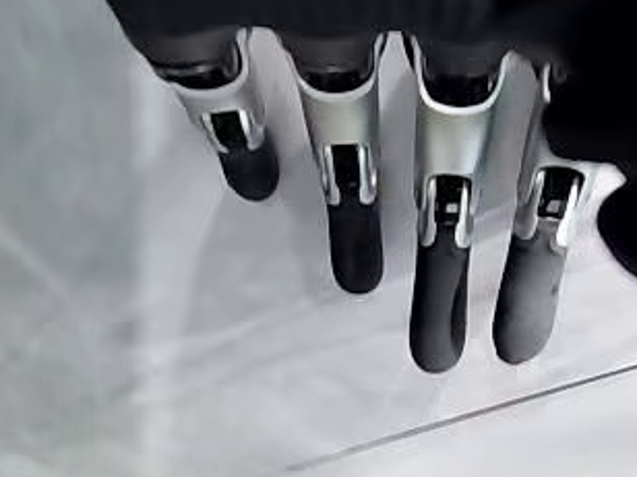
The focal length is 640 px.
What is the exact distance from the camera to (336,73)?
0.13 meters

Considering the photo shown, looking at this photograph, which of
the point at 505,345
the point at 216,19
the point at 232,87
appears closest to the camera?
the point at 216,19

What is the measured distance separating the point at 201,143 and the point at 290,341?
10.4 centimetres

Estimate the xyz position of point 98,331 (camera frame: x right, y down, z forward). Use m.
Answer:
(-0.115, 0.051, 0.367)

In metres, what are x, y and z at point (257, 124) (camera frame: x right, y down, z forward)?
(-0.013, -0.026, 0.160)

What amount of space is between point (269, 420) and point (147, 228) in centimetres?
13.8

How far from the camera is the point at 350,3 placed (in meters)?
0.08

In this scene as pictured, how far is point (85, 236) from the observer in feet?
1.02

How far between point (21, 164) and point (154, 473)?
11.91 inches

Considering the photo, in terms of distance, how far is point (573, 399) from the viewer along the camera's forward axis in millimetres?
240

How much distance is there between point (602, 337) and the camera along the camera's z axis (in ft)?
0.69

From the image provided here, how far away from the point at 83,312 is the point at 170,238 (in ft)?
0.34

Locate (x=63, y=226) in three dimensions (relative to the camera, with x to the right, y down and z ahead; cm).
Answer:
(-10.9, -0.3, 31.2)

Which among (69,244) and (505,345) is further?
(69,244)

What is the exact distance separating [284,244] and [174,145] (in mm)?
50

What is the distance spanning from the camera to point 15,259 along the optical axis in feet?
1.13

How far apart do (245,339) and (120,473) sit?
0.29m

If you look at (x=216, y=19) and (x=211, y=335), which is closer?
(x=216, y=19)

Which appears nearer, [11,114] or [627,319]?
[627,319]

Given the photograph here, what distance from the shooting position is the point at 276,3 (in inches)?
3.45

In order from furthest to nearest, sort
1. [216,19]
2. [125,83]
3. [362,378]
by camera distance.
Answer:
[362,378] → [125,83] → [216,19]

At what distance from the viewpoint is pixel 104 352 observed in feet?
1.25

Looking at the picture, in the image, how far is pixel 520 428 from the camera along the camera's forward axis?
0.27 meters
